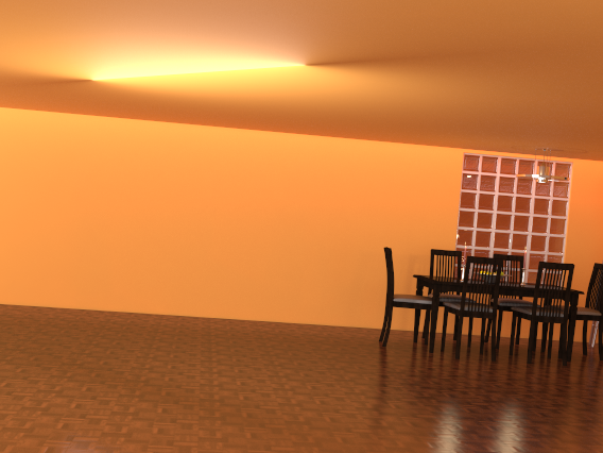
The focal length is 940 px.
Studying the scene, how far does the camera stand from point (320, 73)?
4.65 metres

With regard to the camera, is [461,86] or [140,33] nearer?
[140,33]

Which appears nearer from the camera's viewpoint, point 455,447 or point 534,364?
point 455,447

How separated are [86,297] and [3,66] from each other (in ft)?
11.7

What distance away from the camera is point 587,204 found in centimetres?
901

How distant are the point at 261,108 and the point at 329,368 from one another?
183 cm

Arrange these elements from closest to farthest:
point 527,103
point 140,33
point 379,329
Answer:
point 140,33 → point 527,103 → point 379,329

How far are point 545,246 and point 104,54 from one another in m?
5.58

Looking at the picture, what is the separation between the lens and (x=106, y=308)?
8.58 meters

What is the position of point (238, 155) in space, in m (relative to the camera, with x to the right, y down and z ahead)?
(-0.58, -0.65, 8.67)

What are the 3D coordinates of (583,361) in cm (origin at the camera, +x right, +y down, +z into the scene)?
(232, 110, 768)

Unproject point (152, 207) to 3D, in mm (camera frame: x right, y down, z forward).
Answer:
(-1356, -168, 8595)

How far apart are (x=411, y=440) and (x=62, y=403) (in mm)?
1718

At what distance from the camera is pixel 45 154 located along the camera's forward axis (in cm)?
849

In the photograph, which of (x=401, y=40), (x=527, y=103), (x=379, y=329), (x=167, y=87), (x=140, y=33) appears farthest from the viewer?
(x=379, y=329)

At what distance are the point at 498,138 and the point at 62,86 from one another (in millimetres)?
3263

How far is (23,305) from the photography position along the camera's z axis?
8.49 metres

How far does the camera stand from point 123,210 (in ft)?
28.1

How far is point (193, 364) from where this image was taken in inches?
239

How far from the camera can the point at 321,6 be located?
3.16 m

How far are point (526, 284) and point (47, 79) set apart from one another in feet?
14.1

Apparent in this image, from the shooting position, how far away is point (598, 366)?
24.4 feet

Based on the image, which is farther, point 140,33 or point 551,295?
point 551,295
